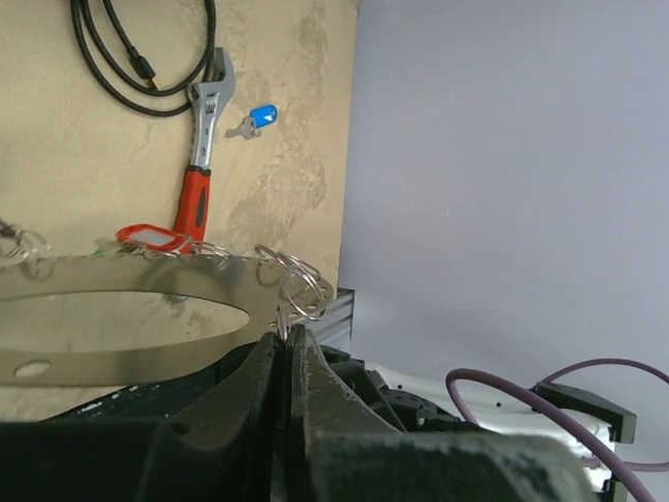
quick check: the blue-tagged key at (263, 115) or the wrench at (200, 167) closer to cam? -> Looks like the wrench.
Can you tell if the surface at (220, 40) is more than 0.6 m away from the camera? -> No.
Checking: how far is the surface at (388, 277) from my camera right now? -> I'd say 0.826 m.
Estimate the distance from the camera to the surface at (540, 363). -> 0.726 m.
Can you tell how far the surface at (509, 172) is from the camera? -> The camera is 0.725 m from the surface at (509, 172).
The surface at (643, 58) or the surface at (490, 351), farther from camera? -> The surface at (490, 351), I'd say.
